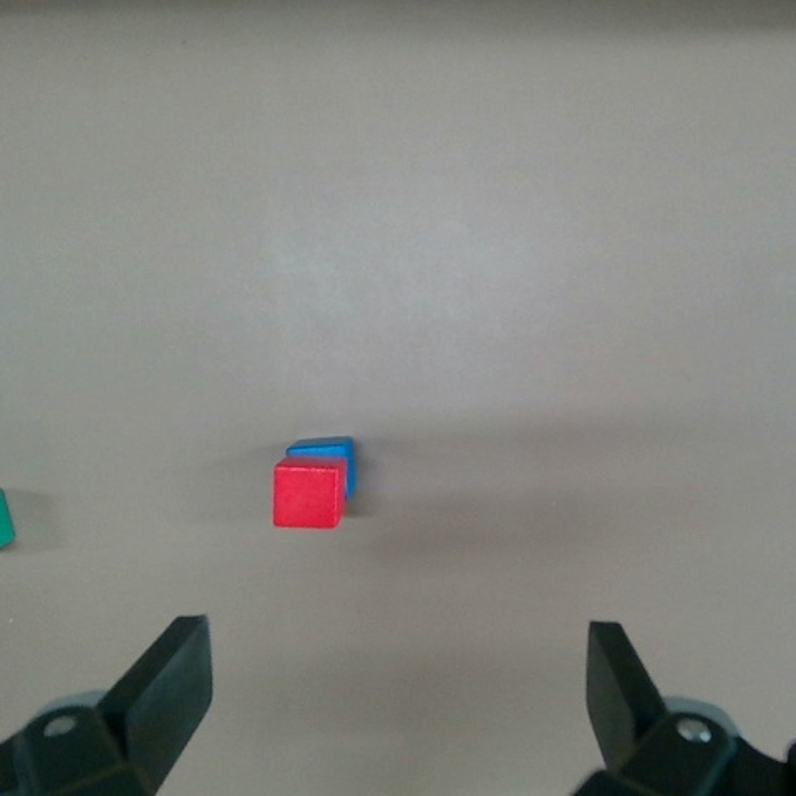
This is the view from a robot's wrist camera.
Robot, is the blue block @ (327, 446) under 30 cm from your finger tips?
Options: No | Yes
No
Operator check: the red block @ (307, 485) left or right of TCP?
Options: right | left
left
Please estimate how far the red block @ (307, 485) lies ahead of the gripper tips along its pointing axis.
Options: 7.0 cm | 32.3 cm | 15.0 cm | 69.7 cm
32.3 cm
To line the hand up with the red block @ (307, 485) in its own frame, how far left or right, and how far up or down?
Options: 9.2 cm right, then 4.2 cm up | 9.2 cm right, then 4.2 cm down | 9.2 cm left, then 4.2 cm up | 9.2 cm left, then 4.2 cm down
9.2 cm left, then 4.2 cm down
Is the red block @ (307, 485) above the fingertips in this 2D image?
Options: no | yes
yes
